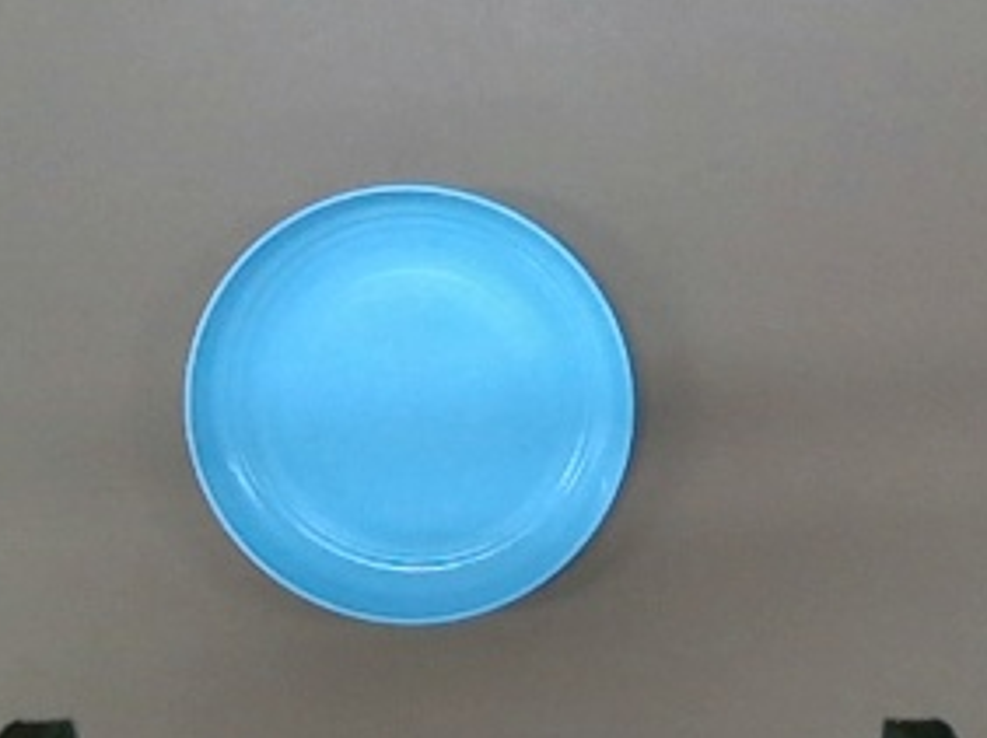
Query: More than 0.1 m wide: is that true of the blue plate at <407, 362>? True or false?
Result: True.
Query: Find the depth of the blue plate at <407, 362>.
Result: It's 0.616 m away.
